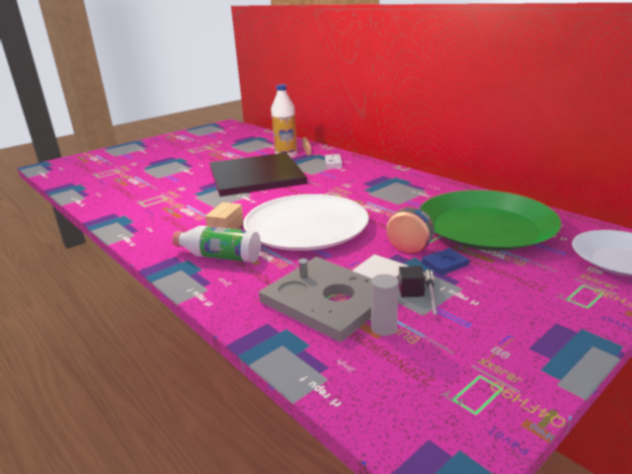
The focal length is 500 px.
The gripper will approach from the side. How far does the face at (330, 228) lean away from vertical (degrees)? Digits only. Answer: 90
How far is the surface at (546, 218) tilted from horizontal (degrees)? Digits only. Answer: 38
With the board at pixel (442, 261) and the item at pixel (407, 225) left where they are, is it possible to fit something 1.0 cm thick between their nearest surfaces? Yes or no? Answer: yes
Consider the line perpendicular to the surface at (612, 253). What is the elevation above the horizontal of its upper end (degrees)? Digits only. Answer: 90
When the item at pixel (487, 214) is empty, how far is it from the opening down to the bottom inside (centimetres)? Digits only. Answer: 2.7
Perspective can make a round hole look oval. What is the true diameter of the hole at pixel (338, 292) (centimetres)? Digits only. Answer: 5.2
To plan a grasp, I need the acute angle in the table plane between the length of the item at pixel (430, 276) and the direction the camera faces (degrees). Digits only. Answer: 8
